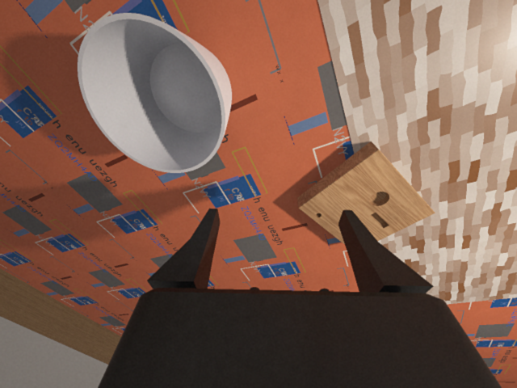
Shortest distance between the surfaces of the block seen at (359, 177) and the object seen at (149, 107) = 4.7 inches
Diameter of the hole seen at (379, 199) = 0.8 inches
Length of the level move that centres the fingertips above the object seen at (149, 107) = 4.6 inches
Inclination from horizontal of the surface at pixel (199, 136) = 79°
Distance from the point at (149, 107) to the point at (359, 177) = 8.5 inches
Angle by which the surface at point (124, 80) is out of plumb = 9°
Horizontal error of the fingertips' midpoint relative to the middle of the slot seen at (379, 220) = 5.1 inches
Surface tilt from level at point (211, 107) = 0°
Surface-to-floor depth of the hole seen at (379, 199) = 0.3 inches
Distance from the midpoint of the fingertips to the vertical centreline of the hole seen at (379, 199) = 4.3 inches
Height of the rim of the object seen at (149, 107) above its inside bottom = 2.5 inches
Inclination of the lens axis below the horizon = 54°
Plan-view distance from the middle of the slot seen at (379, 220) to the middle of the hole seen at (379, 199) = 1.3 inches
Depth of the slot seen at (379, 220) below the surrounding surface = 0.3 inches
